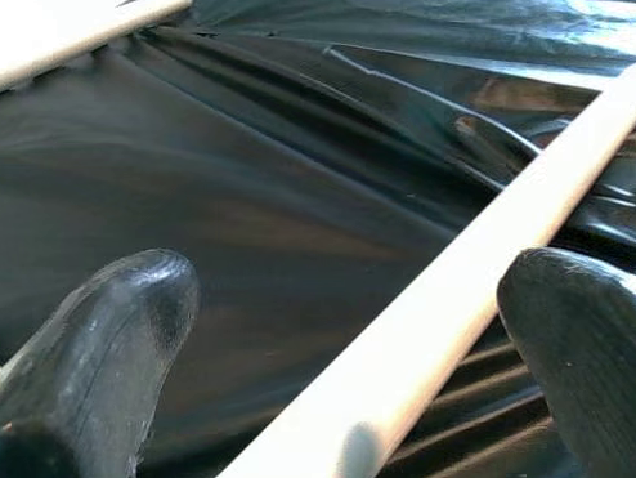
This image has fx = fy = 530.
Between the leg at x=428, y=324 and the point at x=129, y=464, the greater distance from the camera belongs to the leg at x=428, y=324.
The picture puts the point at x=424, y=196 at a depth of 30.5 cm.
The point at x=563, y=388 is at a depth of 8.3 cm.
The distance between the lens and the point at x=421, y=309 is 19.3 cm.
Straight-line distance, the point at x=424, y=196 to the leg at x=428, y=324: 13.0 cm.
The camera sees the point at x=422, y=467 at a depth of 18.6 cm.
In this image, the depth of the point at x=579, y=147 is roughly 28.6 cm.
